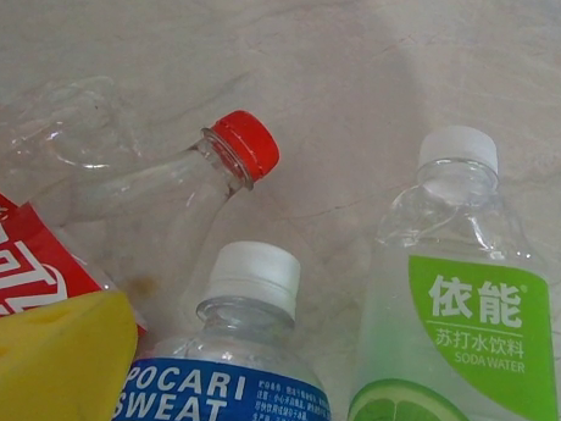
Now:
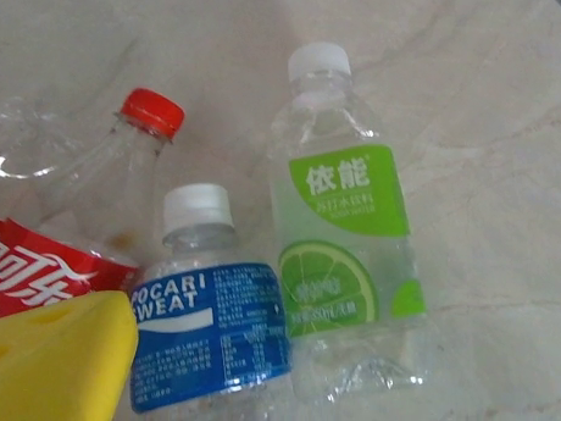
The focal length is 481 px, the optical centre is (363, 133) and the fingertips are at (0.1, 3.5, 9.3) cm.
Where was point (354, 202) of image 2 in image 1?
[495, 348]
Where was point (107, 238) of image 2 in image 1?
[128, 277]
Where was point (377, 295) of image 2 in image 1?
out of view
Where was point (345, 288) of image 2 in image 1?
out of view
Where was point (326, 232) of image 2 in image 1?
[442, 380]
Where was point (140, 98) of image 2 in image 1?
[241, 121]
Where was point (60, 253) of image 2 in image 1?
[65, 271]
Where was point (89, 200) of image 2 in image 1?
[127, 221]
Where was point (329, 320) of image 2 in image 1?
out of view
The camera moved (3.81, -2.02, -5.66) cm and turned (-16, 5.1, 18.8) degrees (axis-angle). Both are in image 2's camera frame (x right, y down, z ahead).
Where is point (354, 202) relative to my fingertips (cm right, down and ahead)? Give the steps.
Match in image 1: (495, 348)
Lens distortion: small
Corrected for the turn = (495, 348) rotated by (16, -5.1, -18.8) degrees = (479, 159)
Shift in x = 479 - 354 = 125 px
Pixels from centre = 479 - 363 = 116 px
Depth = (focal length * move right - pixels from centre * move ahead) / shift = (481 * 3.81 - 116 * (-5.66)) / 125 = (1832.61 - (-656.56)) / 125 = 2489.17 / 125 = 19.9 cm
Right of the camera = (x - centre x) * depth / focal length = (354 - 363) * 19.9 / 481 = -0.4 cm
Down from the camera = (y - centre y) * depth / focal length = (202 - 133) * 19.9 / 481 = 2.9 cm
Offset = (right, down, depth) - fingertips = (-0.4, 2.9, 19.9) - (0.1, 3.5, 9.3) = (-0.5, -0.6, 10.6) cm
Between the fingers? no
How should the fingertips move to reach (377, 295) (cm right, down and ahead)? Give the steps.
Match in image 1: out of view, so can't triangulate
Estimated depth: about 18.5 cm
Right of the camera = (x - centre x) * depth / focal length = (377 - 363) * 18.5 / 481 = 0.5 cm
Down from the camera = (y - centre y) * depth / focal length = (295 - 133) * 18.5 / 481 = 6.2 cm
Offset = (right, down, depth) - fingertips = (0.5, 6.2, 18.5) - (0.1, 3.5, 9.3) = (0.4, 2.7, 9.2) cm
Between the fingers? no
